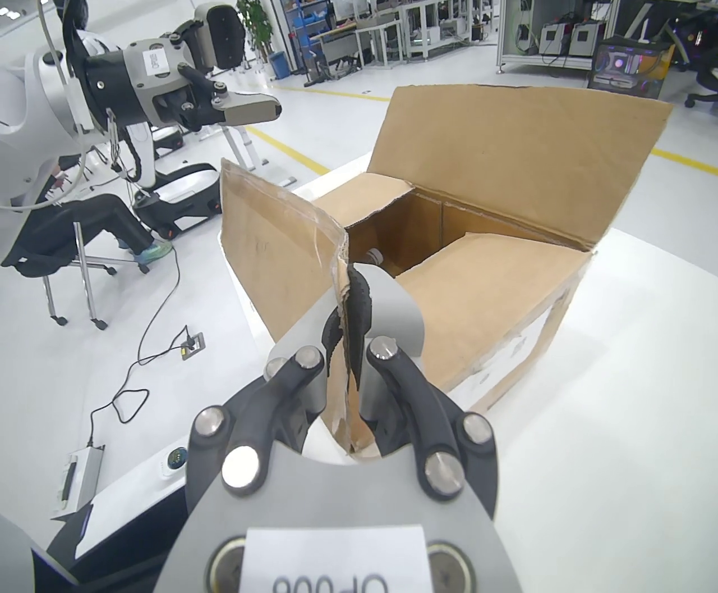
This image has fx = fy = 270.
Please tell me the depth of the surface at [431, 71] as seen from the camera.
3.48 m

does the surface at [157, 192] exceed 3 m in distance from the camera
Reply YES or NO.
NO

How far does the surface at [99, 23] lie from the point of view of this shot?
3.96 m

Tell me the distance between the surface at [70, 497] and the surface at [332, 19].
6.52 m

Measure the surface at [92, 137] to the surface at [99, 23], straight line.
7.00 m

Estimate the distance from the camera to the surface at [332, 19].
4.40 m

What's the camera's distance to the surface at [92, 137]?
0.22 m

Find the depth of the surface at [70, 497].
0.88 m

